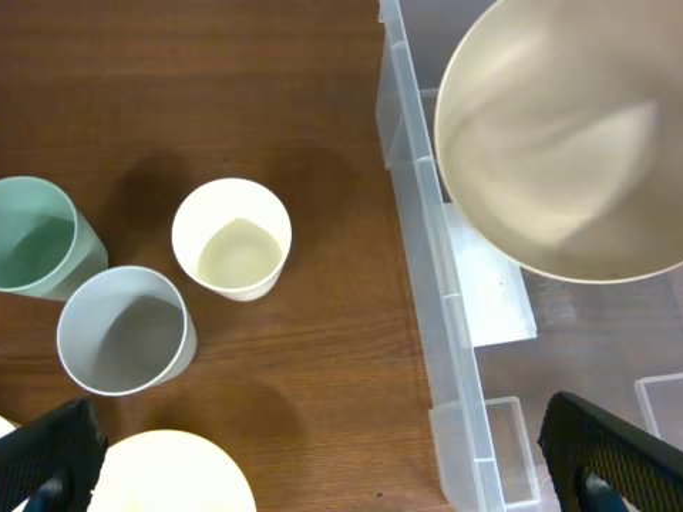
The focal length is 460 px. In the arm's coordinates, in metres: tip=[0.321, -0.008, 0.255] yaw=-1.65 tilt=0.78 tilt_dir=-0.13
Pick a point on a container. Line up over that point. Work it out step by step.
Container: at (659, 346)
Where the gripper would land: (307, 414)
Gap right in the picture ≈ 0.293 m
Gap up in the picture ≈ 0.055 m
Picture right, in the arm's axes = (cos(yaw), sin(yaw)) = (cos(-1.65), sin(-1.65)) = (-0.079, -0.997)
Picture up, in the arm's axes = (-sin(yaw), cos(yaw)) = (0.997, -0.079)
Move = gap right · picture right + gap up · picture up = 0.293 · (-0.079, -0.997) + 0.055 · (0.997, -0.079) = (0.032, -0.296) m
Target = tip + move = (0.321, -0.008) + (0.032, -0.296) = (0.353, -0.304) m
Length of the move = √(0.032² + (-0.296)²) = 0.298 m
Already lined up (within 0.02 m)? 0.298 ≥ 0.02, so no
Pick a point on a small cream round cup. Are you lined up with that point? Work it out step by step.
Small cream round cup: at (124, 326)
Where the gripper would land: (307, 414)
Gap right in the picture ≈ -0.138 m
Gap up in the picture ≈ 0.061 m
Picture right, in the arm's axes = (cos(yaw), sin(yaw)) = (cos(-1.65), sin(-1.65)) = (-0.079, -0.997)
Picture up, in the arm's axes = (-sin(yaw), cos(yaw)) = (0.997, -0.079)
Move = gap right · picture right + gap up · picture up = -0.138 · (-0.079, -0.997) + 0.061 · (0.997, -0.079) = (0.072, 0.133) m
Target = tip + move = (0.321, -0.008) + (0.072, 0.133) = (0.393, 0.125) m
Length of the move = √(0.072² + 0.133²) = 0.151 m
Lined up (within 0.02 m)? 0.151 ≥ 0.02, so no
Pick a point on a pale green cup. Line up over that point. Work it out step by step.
Pale green cup: at (27, 249)
Where the gripper would land: (307, 414)
Gap right in the picture ≈ -0.216 m
Gap up in the picture ≈ 0.116 m
Picture right, in the arm's axes = (cos(yaw), sin(yaw)) = (cos(-1.65), sin(-1.65)) = (-0.079, -0.997)
Picture up, in the arm's axes = (-sin(yaw), cos(yaw)) = (0.997, -0.079)
Move = gap right · picture right + gap up · picture up = -0.216 · (-0.079, -0.997) + 0.116 · (0.997, -0.079) = (0.133, 0.206) m
Target = tip + move = (0.321, -0.008) + (0.133, 0.206) = (0.454, 0.198) m
Length of the move = √(0.133² + 0.206²) = 0.245 m
Already lined up (within 0.02 m)? 0.245 ≥ 0.02, so no
